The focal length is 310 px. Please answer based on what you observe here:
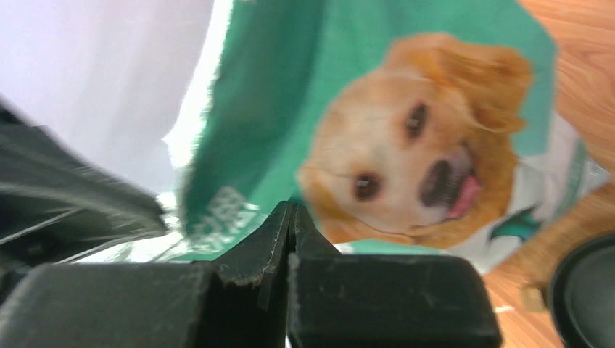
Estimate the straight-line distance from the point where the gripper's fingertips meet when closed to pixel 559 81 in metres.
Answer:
0.34

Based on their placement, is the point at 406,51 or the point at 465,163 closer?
the point at 406,51

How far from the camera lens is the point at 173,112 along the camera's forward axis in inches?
25.87

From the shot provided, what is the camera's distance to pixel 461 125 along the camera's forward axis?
12.9 centimetres

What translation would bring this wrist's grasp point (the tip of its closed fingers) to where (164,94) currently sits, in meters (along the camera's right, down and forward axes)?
(-0.275, -0.175, 0.477)

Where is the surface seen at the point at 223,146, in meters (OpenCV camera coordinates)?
(-0.030, -0.010, 0.115)

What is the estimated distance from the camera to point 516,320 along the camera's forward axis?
314 mm

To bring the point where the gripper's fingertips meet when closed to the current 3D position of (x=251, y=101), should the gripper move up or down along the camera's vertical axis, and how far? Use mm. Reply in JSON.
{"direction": "up", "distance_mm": 43}

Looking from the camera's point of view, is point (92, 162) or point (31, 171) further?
point (92, 162)

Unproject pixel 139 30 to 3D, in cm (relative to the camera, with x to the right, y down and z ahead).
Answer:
(-28.8, -24.7, 54.0)

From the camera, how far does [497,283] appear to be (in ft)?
1.08

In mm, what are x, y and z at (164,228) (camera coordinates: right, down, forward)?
(-62, 25, 137)

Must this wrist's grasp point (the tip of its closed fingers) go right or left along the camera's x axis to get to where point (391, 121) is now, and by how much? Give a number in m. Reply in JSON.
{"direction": "right", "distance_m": 0.041}

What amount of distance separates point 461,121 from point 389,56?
0.140ft

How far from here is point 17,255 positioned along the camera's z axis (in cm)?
14.8

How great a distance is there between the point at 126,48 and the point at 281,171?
55.3 centimetres

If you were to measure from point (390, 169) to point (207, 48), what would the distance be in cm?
59.7

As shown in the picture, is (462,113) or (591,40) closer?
(462,113)

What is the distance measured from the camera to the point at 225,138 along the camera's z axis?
11.3cm

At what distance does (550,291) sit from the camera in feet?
0.87

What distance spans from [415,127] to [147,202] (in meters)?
0.12

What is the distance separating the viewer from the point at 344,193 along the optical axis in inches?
5.22

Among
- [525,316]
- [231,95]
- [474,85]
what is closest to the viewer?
[231,95]

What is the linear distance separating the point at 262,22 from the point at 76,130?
630 mm

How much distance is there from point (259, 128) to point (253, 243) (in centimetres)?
4.6

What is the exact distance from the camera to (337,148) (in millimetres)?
128

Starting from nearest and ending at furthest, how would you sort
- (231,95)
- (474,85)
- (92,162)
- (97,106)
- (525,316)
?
(231,95)
(474,85)
(525,316)
(97,106)
(92,162)
